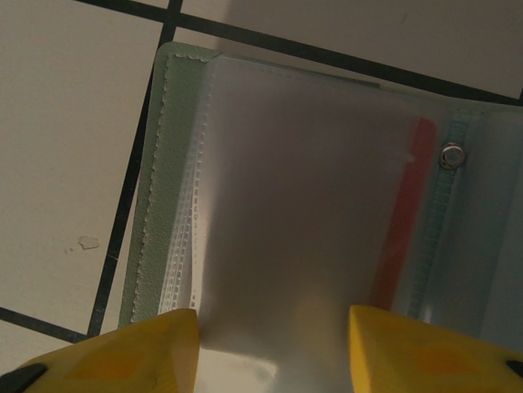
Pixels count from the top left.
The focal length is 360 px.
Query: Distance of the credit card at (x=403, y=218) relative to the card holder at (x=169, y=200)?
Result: ~6.4 cm
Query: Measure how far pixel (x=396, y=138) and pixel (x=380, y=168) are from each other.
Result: ~0.8 cm
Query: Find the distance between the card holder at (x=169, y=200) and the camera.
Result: ~10.4 cm
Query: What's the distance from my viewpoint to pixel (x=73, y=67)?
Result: ~10.6 cm
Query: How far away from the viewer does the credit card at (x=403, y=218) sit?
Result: ~8.9 cm
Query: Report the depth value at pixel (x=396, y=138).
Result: ~8.4 cm
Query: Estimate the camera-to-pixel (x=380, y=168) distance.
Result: ~8.5 cm
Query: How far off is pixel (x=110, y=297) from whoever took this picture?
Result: ~10.9 cm
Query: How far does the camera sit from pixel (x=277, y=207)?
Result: ~8.7 cm
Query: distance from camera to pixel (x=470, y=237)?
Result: ~8.9 cm
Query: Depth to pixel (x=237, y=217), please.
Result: ~8.8 cm
